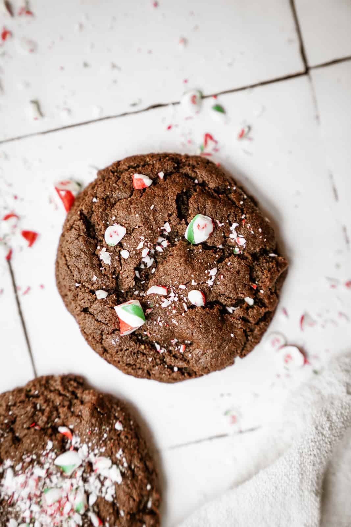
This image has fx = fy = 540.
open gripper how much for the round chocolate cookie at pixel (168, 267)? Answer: About 3.2 inches.
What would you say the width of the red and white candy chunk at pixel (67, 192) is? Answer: Looks like 0.4 inches.
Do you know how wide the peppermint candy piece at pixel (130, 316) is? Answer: Probably around 0.5 inches.
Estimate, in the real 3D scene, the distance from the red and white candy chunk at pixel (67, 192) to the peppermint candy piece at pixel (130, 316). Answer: Just about 2.4 inches.
